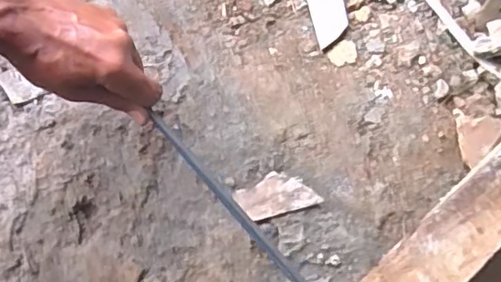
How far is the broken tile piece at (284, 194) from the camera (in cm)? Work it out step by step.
Edges: (234, 193), (323, 200)
True span ≈ 8.7 cm
Apparent span = √((323 − 234)² + (200 − 193)²) = 89 px
Focal length ≈ 560 px
Depth = focal length × true span ÷ apparent span = 560 × 8.7 ÷ 89 = 54.7 cm
